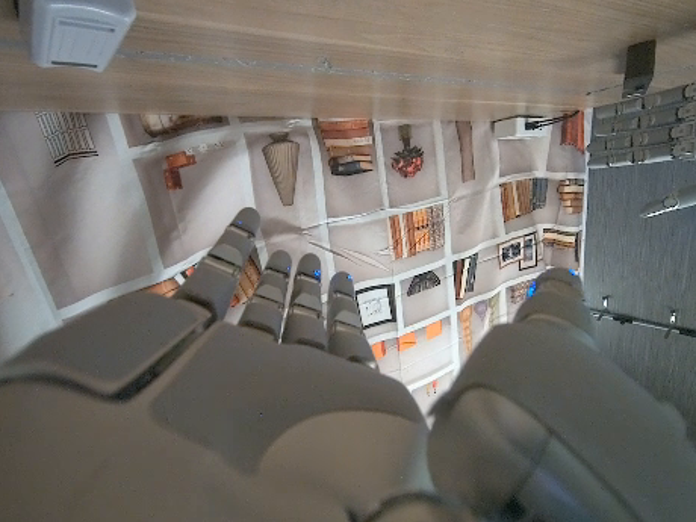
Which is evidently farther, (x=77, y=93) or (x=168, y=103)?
(x=168, y=103)

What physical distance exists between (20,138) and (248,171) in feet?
1.10

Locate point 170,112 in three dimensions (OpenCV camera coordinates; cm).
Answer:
(-29.7, -22.8, 56.2)

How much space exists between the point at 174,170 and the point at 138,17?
35.7cm

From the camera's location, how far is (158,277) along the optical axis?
1.986ft

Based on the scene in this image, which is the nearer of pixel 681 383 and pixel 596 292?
pixel 681 383

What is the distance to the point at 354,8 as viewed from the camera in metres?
0.29

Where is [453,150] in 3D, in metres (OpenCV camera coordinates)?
(0.278, -0.269, 0.900)

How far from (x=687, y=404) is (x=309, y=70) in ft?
7.74

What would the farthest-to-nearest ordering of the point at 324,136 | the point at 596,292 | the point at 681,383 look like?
the point at 596,292 > the point at 681,383 > the point at 324,136

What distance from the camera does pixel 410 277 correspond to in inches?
34.73

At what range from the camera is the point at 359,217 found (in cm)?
79.0

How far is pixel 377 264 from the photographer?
32.69 inches

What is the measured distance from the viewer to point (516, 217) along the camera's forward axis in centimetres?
104.3

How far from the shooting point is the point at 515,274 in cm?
106.6

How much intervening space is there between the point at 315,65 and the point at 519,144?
833 mm

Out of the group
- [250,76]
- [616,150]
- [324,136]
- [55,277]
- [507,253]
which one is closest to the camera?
[250,76]

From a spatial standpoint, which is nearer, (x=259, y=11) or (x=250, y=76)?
(x=259, y=11)

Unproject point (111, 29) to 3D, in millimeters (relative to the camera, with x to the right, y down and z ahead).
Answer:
(-157, -142, 224)

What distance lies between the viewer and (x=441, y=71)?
480mm

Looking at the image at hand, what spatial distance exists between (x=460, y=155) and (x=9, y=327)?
3.259 feet

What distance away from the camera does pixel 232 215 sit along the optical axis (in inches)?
26.10

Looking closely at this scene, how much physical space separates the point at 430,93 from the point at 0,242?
28.39 inches
